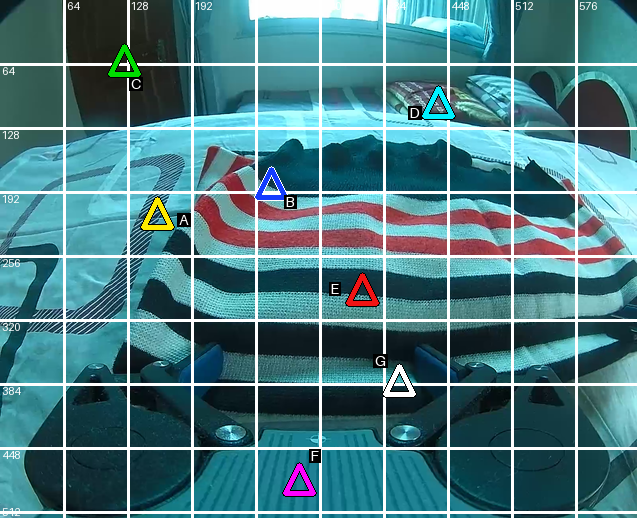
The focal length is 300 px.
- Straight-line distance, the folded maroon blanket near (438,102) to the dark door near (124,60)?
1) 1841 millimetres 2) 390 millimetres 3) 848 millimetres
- 1)
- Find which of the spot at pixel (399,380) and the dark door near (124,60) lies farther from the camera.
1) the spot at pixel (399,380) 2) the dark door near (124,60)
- 2)
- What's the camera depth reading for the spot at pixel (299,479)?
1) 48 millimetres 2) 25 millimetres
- 1)
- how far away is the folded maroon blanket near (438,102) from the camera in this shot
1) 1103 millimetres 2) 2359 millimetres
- 1)
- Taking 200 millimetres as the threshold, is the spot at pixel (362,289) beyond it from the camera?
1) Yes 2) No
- 2)
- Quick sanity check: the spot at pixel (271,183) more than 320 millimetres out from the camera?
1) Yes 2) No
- 2)
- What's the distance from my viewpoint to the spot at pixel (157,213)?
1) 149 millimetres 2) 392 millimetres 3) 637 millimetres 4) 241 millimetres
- 4)
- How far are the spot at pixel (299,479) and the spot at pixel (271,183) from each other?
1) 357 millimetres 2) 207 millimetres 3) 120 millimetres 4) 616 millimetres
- 2)
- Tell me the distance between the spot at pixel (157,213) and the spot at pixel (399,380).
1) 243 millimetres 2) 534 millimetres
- 1)
